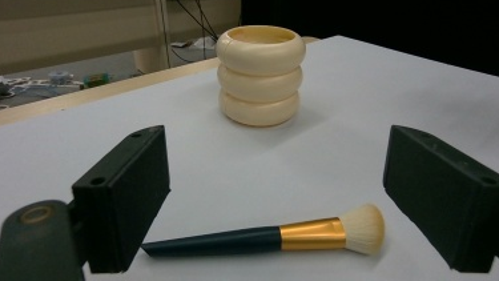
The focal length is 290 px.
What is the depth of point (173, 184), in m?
0.262
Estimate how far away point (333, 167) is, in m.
0.285
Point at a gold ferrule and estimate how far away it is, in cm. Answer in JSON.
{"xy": [316, 235], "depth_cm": 19.9}
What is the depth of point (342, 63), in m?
0.559
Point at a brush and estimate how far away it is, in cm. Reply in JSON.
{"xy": [350, 231], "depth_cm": 20.0}
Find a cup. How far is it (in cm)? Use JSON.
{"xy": [261, 51], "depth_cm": 29.6}
